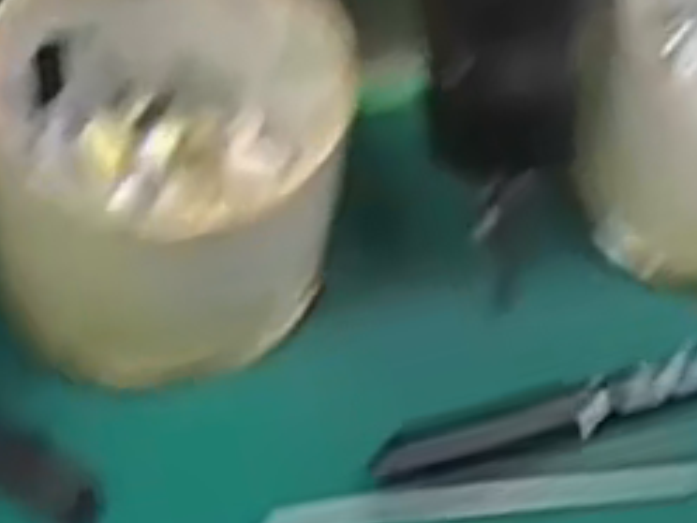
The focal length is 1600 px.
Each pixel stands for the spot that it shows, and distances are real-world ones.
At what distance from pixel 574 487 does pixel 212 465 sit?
0.080m

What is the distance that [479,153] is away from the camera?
1.163 ft

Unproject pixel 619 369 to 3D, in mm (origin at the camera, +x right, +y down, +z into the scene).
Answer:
(60, 24, 366)

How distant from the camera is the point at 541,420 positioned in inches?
14.25

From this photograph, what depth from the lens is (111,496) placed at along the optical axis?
34.3 cm

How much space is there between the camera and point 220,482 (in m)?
0.348

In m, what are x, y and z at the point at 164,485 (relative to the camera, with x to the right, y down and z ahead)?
(-0.040, 0.049, 0.347)

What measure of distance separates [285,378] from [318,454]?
0.022m

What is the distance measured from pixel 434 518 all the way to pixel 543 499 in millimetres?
25

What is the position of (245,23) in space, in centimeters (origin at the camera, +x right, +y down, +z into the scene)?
(-2.5, -5.7, 38.4)

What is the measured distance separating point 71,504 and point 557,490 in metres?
0.106

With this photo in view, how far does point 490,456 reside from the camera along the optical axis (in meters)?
0.357

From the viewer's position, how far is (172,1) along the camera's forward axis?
1.244ft

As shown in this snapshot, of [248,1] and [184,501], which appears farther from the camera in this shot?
[248,1]

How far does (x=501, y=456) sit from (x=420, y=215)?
7.3 centimetres

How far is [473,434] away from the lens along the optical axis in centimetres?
35.9

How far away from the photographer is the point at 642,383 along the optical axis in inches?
14.35

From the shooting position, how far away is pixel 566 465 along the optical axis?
35.9cm

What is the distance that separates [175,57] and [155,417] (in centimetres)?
9.1

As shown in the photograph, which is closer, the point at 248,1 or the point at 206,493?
the point at 206,493
